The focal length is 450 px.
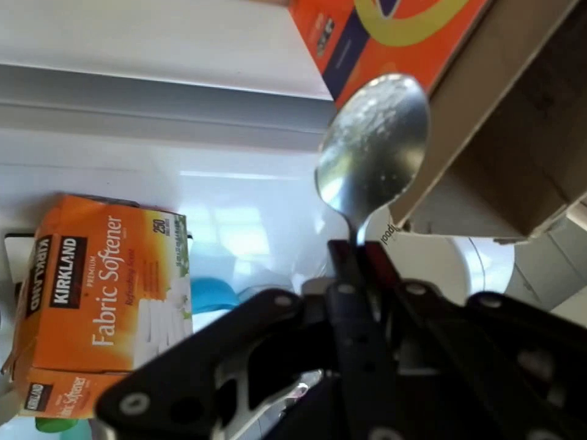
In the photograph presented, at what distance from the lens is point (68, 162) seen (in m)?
0.416

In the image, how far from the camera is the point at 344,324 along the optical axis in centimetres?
10.4

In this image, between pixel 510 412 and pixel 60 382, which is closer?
pixel 510 412

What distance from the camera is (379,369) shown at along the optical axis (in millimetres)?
89

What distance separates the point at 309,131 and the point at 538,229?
0.282 m

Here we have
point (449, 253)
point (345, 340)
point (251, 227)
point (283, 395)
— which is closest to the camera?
point (345, 340)

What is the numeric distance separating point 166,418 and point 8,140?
38.7 cm

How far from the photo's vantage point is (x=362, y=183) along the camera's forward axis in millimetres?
153

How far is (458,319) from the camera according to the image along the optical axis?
107 millimetres

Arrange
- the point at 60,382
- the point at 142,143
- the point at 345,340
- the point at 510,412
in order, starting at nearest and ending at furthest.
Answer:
the point at 510,412 < the point at 345,340 < the point at 60,382 < the point at 142,143

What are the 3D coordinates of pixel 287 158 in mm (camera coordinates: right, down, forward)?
(-7, -67, 490)

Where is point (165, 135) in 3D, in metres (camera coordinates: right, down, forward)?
(-0.125, -0.082, 0.433)

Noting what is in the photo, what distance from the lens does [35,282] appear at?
0.377m

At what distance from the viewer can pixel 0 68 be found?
407mm

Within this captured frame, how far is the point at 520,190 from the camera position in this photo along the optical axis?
28.0 cm

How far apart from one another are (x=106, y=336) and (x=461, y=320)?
33.1 cm

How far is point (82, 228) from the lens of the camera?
1.392 feet

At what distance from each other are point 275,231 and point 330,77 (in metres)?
0.325

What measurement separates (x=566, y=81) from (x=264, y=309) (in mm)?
239

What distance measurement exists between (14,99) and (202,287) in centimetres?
33.0

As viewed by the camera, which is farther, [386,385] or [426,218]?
[426,218]

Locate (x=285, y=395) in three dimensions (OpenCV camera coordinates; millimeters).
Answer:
(-2, 48, 122)

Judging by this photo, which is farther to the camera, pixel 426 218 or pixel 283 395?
pixel 426 218
